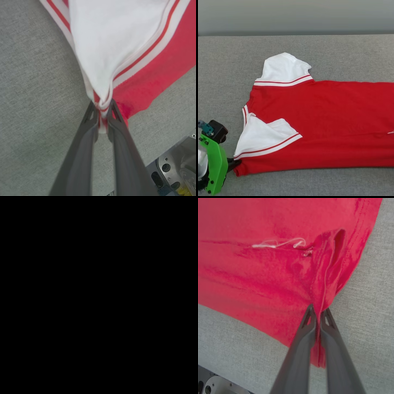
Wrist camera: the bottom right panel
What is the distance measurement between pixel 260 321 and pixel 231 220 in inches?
5.20

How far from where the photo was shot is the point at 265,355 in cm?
16.7

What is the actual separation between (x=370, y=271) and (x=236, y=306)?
0.521 feet

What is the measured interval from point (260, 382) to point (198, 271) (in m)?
0.163

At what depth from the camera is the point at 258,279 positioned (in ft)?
0.527

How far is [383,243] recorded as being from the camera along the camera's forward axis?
0.421 feet

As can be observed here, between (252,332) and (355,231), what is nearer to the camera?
(355,231)

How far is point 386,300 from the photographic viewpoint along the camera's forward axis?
0.124 m

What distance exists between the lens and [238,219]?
172mm

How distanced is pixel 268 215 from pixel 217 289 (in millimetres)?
111

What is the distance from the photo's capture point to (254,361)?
0.173 m

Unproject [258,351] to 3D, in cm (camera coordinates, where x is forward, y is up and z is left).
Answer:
(16.9, -6.8, 4.5)

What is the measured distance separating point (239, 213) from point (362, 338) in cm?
20.6

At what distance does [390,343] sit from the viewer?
122 millimetres

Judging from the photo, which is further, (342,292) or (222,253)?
(222,253)

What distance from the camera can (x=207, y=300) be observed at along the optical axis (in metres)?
0.188

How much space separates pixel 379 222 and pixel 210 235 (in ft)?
0.679

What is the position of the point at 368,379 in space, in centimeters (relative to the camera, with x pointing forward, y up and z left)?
(12.8, -8.6, -7.4)

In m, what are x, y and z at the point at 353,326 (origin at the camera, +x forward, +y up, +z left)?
(0.134, -0.032, -0.059)

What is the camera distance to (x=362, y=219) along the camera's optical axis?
0.427 ft

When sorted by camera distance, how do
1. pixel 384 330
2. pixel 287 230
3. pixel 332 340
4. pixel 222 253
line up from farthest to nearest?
pixel 222 253
pixel 287 230
pixel 384 330
pixel 332 340

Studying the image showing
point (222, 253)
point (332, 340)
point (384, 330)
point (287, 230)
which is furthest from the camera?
point (222, 253)
